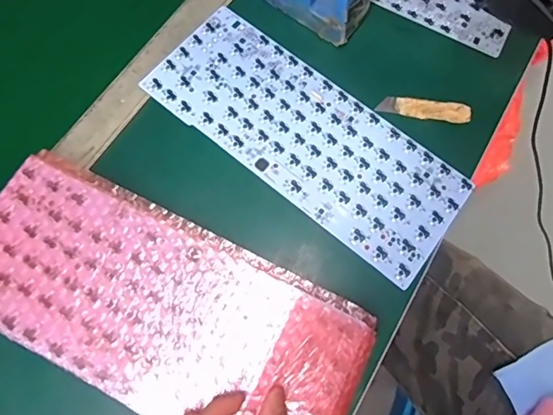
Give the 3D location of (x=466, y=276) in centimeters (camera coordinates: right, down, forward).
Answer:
(21.9, 7.6, 55.1)

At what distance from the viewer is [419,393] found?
1.873ft

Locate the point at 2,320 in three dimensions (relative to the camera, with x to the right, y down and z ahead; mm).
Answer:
(-202, 81, 386)

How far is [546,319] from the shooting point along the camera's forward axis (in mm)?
543

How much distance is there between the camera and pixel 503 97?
45.3 centimetres

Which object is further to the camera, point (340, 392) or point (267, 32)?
point (267, 32)

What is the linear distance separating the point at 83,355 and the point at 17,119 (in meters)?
0.371

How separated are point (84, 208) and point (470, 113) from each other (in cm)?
36.0

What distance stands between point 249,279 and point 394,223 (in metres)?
0.138

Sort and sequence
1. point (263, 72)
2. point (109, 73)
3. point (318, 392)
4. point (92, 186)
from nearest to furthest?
point (318, 392)
point (92, 186)
point (263, 72)
point (109, 73)

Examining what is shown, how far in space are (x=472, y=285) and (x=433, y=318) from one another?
2.36 inches

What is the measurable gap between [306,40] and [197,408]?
342 mm

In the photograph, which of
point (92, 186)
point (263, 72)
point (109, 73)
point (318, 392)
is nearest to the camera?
point (318, 392)

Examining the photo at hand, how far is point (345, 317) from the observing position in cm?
38.3

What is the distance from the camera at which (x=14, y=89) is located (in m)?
0.613

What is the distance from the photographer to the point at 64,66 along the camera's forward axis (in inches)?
25.29

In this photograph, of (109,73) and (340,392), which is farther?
(109,73)

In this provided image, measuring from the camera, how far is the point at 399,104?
0.454 m

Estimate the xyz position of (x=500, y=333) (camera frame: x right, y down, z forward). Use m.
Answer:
(0.238, 0.131, 0.515)

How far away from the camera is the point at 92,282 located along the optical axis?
39.0 centimetres

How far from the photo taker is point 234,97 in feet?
1.499

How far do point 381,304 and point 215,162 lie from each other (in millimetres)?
192

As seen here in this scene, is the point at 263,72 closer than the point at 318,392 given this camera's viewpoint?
No
